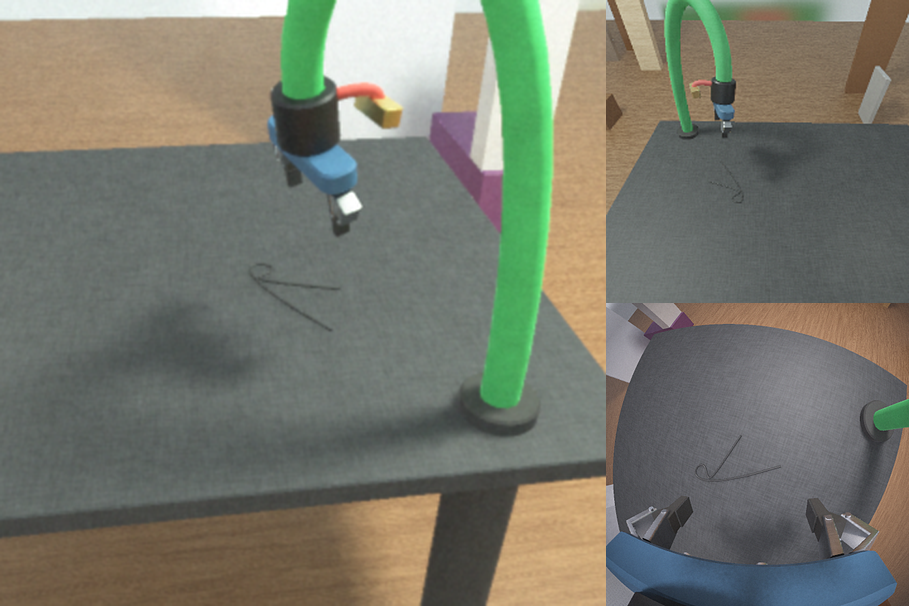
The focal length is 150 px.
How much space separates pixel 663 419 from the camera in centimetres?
33.8

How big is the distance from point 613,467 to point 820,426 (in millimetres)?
794

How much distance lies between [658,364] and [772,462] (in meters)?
0.490

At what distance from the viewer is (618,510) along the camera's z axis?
44.3cm

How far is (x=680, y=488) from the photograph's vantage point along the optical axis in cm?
33.5

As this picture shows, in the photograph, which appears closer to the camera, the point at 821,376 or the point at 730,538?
the point at 821,376

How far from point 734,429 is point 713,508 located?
0.188 m

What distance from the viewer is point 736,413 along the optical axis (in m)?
0.294

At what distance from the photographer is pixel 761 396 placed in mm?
282

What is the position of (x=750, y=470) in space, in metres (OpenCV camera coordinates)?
(-0.015, 0.033, 0.294)

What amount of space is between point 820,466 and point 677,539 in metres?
0.461

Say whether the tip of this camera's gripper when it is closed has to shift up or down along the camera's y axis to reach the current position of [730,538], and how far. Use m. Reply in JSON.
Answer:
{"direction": "down", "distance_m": 0.162}

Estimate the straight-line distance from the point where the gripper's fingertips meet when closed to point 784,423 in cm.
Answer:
20.2

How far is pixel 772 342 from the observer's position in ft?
0.887

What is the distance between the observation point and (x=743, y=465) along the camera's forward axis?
0.297 metres

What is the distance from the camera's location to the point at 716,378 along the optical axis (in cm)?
30.1

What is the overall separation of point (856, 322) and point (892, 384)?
122.3cm

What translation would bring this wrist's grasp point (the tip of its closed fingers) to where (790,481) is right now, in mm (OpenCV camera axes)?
(76, 9, 163)

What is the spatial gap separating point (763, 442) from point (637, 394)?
491 mm

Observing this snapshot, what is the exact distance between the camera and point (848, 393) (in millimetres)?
244

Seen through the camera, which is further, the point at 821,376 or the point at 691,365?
the point at 691,365

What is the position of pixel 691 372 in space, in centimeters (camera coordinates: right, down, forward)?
(-17.9, -21.5, 31.5)

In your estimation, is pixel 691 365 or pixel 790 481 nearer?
pixel 790 481

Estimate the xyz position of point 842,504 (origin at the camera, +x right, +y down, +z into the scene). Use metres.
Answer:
(0.180, 0.108, 0.258)

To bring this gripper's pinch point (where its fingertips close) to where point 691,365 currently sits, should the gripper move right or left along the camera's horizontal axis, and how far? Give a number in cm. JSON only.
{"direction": "left", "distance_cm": 17.3}
